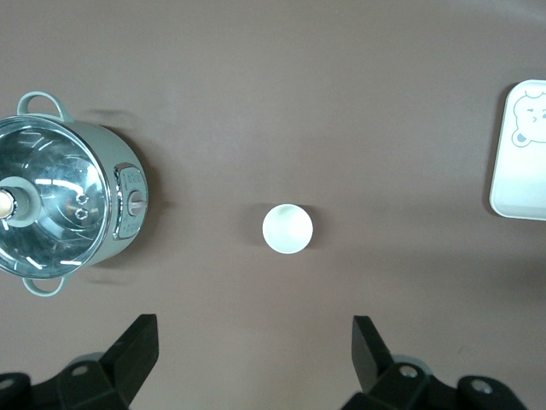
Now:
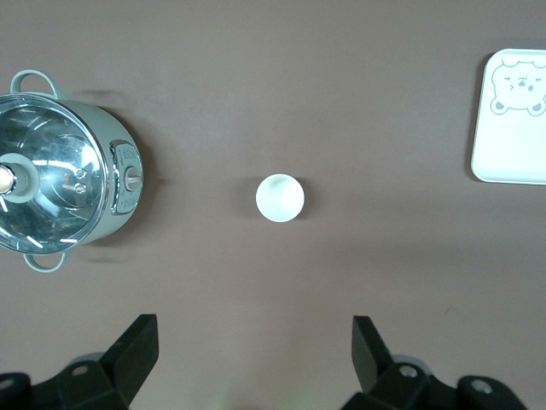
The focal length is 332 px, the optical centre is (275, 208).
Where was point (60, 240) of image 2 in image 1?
[61, 262]
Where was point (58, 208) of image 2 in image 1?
[61, 229]
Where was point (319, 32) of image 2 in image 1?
[333, 57]
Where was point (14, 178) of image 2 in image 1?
[15, 203]
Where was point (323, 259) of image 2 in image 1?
[331, 290]
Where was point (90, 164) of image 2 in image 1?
[95, 184]
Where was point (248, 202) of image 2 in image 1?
[254, 229]
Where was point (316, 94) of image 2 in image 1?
[329, 120]
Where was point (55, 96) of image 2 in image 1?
[61, 118]
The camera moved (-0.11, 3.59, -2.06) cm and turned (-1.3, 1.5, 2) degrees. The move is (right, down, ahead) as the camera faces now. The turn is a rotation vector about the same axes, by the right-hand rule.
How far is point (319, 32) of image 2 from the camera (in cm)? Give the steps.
Match in image 1: (333, 57)
Lens distortion: small
Without the rotation = (333, 57) rotated by (1.3, -1.5, -2) degrees = (319, 47)
Disparity in y = 47 - 32 = 15 px
Pixels from centre = 47 - 208 = -161 px
Depth = (focal length · move down - pixels from centre · move ahead) / disparity = (332 · 3.59 - (-161) · (-2.06)) / 15 = (1191.88 - 331.66) / 15 = 860.22 / 15 = 57.3 cm
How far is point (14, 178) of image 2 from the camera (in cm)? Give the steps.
Match in image 1: (15, 203)
Lens distortion: small
Without the rotation = (15, 203) rotated by (1.3, -1.5, -2) degrees = (0, 205)
Disparity in y = 205 - 178 = 27 px
Pixels from centre = 205 - 208 = -3 px
Depth = (focal length · move down - pixels from centre · move ahead) / disparity = (332 · 3.59 - (-3) · (-2.06)) / 27 = (1191.88 - 6.18) / 27 = 1185.7 / 27 = 43.9 cm
